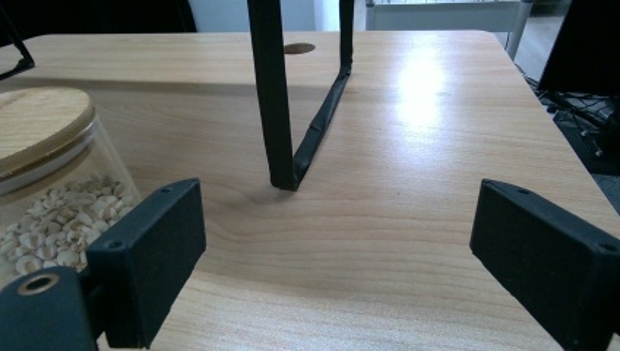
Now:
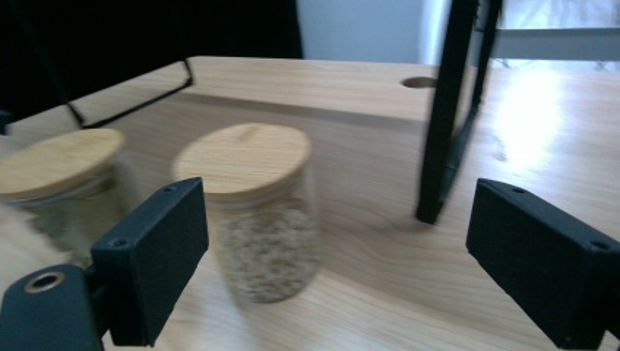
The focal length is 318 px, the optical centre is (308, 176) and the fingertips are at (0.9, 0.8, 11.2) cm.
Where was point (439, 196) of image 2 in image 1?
[300, 160]
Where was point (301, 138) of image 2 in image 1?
[84, 100]
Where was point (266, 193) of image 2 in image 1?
[17, 172]
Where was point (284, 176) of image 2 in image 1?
[34, 146]
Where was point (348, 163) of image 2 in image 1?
[209, 136]
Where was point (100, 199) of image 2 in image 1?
out of view
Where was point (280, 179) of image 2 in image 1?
[23, 153]
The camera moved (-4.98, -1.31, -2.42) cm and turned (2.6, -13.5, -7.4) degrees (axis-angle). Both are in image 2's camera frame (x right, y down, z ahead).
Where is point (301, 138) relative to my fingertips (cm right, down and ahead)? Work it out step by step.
In image 1: (84, 100)
Lens distortion: small
Without the rotation = (84, 100) rotated by (-2.6, 13.5, 7.4) degrees = (192, 103)
Disparity in x = 192 - 301 = -109 px
Pixels from centre = 192 - 308 = -116 px
Depth = (focal length * move right - pixels from centre * move ahead) / disparity = (318 * (-4.98) - (-116) * (-2.42)) / (-109) = (-1583.64 - 280.72) / (-109) = -1864.36 / (-109) = 17.1 cm
Right of the camera = (x - centre x) * depth / focal length = (301 - 308) * 17.1 / 318 = -0.4 cm
Down from the camera = (y - centre y) * depth / focal length = (138 - 176) * 17.1 / 318 = -2.0 cm
From the fingertips = (right, down, depth) - fingertips = (-0.4, -2.0, 17.1) - (0.9, 0.8, 11.2) = (-1.3, -2.8, 5.9) cm
Between the fingers? no
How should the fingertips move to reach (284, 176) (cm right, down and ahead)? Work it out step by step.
In image 1: (34, 146)
Lens distortion: small
Without the rotation = (34, 146) rotated by (-2.6, 13.5, 7.4) degrees = (149, 138)
Disparity in x = 149 - 284 = -135 px
Pixels from centre = 149 - 308 = -159 px
Depth = (focal length * move right - pixels from centre * move ahead) / disparity = (318 * (-4.98) - (-159) * (-2.42)) / (-135) = (-1583.64 - 384.78) / (-135) = -1968.42 / (-135) = 14.6 cm
Right of the camera = (x - centre x) * depth / focal length = (284 - 308) * 14.6 / 318 = -1.1 cm
Down from the camera = (y - centre y) * depth / focal length = (176 - 176) * 14.6 / 318 = 0.0 cm
From the fingertips = (right, down, depth) - fingertips = (-1.1, 0.0, 14.6) - (0.9, 0.8, 11.2) = (-2.0, -0.8, 3.4) cm
Between the fingers? no
